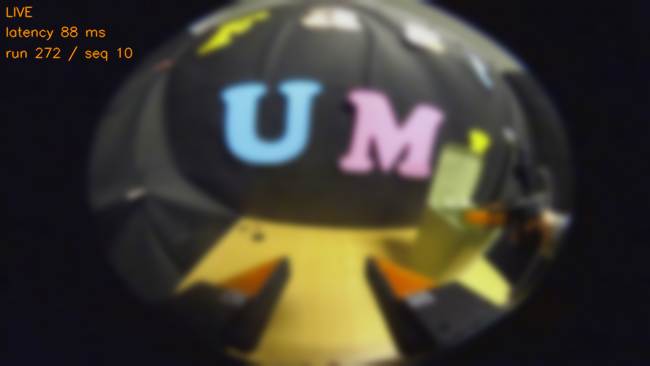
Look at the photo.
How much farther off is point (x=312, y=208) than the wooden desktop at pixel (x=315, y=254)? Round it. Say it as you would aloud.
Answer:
Eight centimetres
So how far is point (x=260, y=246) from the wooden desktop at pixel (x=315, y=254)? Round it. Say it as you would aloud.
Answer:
Twenty-one centimetres
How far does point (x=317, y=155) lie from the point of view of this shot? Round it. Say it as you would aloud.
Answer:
Fifty centimetres
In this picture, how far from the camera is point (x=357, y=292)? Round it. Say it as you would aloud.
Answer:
Thirty-six centimetres
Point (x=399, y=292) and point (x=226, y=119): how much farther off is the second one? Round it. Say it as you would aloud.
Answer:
Thirty-four centimetres
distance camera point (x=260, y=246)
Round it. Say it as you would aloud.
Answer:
Fifty-four centimetres
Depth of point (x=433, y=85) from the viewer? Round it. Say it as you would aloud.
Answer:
Thirty-seven centimetres
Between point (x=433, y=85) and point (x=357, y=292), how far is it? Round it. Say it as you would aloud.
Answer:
Eighty-one centimetres
